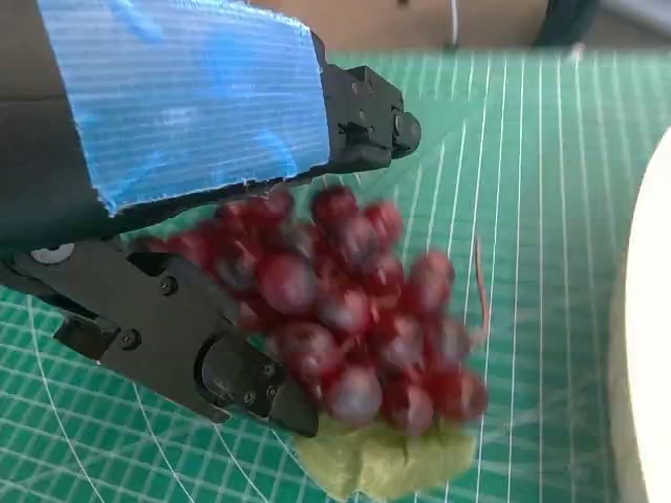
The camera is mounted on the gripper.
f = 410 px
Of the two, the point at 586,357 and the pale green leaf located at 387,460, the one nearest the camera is the pale green leaf located at 387,460.
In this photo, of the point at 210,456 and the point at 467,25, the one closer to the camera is the point at 210,456.
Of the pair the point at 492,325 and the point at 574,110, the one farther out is the point at 574,110.
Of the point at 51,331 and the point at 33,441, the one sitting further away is the point at 51,331.
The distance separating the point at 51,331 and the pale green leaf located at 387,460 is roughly 6.7 inches.
